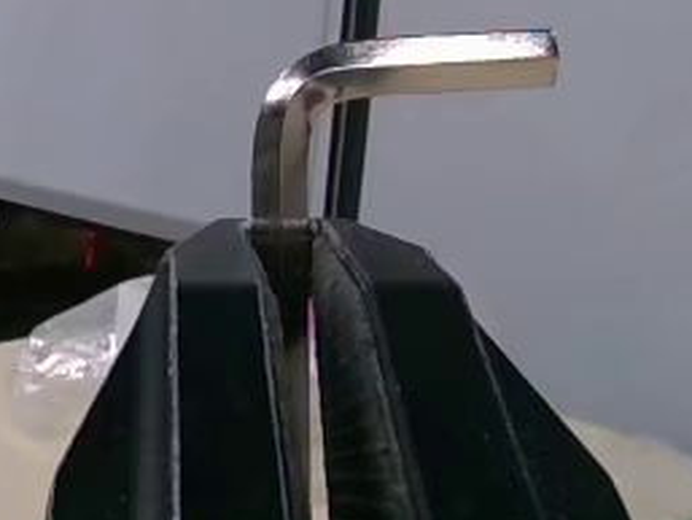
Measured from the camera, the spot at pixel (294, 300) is 3.7in away.
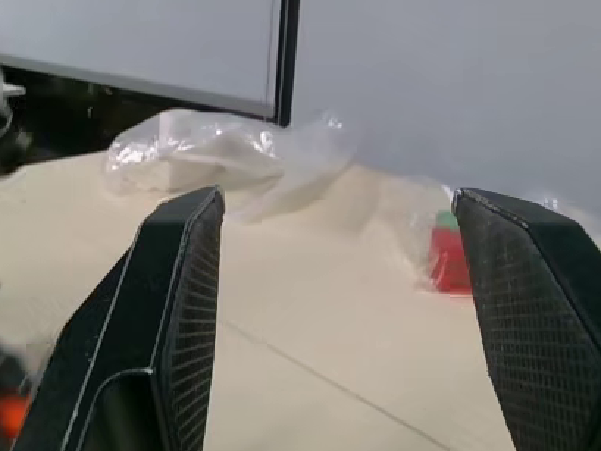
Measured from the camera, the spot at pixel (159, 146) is 24.1in away.
